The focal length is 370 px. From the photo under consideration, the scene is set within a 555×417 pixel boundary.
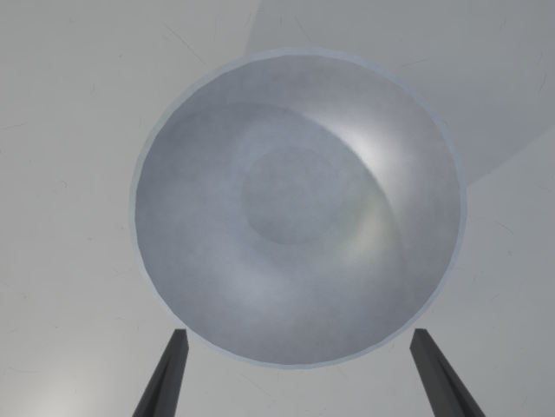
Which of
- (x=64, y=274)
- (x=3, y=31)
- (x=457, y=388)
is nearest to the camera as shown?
(x=457, y=388)

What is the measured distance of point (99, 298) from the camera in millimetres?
244

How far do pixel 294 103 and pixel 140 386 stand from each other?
0.732ft

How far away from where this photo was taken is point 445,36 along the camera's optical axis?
203 mm

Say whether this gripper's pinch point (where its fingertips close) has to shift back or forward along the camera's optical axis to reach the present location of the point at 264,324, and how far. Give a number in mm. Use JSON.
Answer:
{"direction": "forward", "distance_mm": 104}

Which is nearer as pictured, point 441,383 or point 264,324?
point 441,383

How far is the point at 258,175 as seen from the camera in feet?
0.72

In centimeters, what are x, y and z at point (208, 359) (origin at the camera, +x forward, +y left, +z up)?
(26.0, 4.9, -10.6)

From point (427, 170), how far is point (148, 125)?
15.4 centimetres

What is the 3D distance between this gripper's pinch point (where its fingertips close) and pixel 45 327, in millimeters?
220

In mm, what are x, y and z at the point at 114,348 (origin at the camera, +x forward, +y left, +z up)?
(256, 113, -97)

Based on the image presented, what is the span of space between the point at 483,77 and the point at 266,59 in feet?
0.45

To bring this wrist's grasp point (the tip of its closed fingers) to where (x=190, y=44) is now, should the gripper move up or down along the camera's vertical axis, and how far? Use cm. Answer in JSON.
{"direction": "up", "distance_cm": 12.7}

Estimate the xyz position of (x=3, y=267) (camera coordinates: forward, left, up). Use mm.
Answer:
(236, 175, -37)

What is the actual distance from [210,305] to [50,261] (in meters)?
0.11

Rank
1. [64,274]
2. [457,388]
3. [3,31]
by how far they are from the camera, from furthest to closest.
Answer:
[64,274]
[3,31]
[457,388]

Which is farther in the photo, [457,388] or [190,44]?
[190,44]

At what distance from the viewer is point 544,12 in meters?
0.20

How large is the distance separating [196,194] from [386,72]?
117 millimetres

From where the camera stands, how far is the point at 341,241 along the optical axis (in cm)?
23.0

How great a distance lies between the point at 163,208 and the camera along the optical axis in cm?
19.1

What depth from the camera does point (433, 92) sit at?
212mm

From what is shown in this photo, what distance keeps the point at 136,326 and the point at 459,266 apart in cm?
22.0

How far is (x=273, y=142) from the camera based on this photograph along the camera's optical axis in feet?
0.70

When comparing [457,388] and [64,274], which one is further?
[64,274]

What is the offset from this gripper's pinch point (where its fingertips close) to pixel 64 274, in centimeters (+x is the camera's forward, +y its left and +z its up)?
(13.0, 14.4, -0.5)

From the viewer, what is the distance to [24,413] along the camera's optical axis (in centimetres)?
27.0
